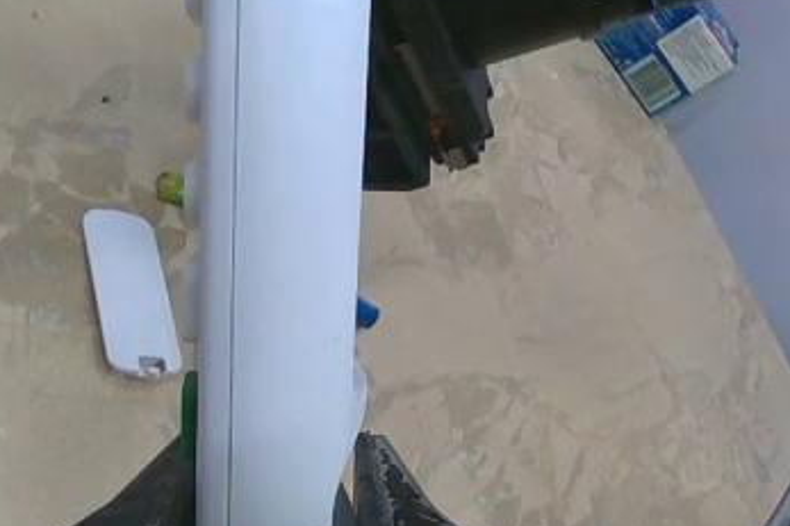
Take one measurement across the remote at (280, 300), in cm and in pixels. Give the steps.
Actual size ≈ 1.7 cm
Opposite edges: (202, 299), (354, 302)
Size in pixels = √((354 - 202)² + (302 - 299)²) = 152 px
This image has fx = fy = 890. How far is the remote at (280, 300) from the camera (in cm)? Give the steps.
Depth = focal length · actual size / size in pixels = 890 · 1.7 / 152 = 10.0 cm
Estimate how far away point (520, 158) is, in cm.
52.9
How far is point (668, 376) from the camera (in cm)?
55.1
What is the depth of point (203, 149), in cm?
9.2
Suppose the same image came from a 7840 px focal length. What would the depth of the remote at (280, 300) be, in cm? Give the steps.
Depth = focal length · actual size / size in pixels = 7840 · 1.7 / 152 = 87.7 cm
